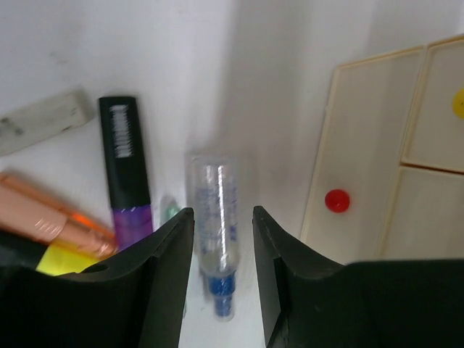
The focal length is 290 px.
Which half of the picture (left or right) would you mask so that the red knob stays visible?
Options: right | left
left
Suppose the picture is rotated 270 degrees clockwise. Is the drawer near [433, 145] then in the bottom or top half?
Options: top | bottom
top
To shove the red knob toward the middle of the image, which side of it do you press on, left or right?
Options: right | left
right
